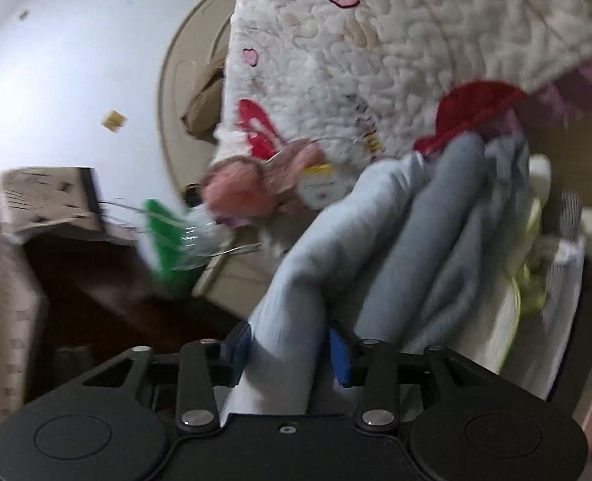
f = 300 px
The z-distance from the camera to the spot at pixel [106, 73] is 90.8 cm.
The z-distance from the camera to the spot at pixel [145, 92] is 94.0 cm.
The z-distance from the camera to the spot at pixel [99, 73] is 90.1 cm.
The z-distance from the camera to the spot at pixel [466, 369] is 7.2 cm.
